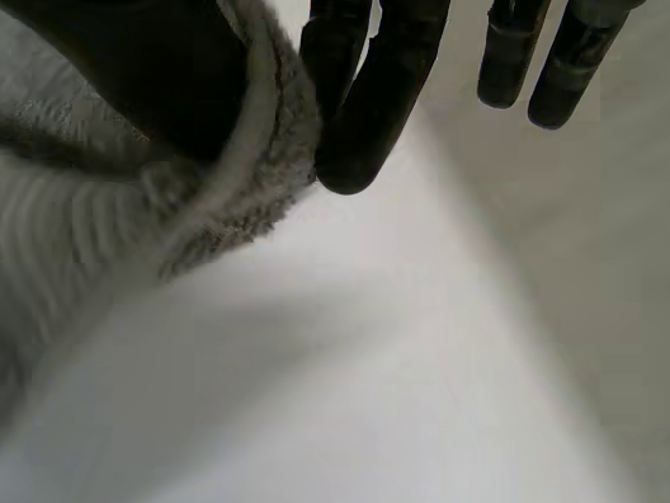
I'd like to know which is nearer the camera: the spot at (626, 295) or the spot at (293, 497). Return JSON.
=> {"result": "spot at (293, 497)"}
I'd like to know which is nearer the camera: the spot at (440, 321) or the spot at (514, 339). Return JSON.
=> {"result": "spot at (440, 321)"}
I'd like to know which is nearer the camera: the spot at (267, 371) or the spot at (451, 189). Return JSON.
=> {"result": "spot at (267, 371)"}
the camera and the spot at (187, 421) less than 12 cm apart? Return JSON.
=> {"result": false}
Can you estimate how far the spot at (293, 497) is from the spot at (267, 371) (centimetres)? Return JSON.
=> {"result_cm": 6.7}
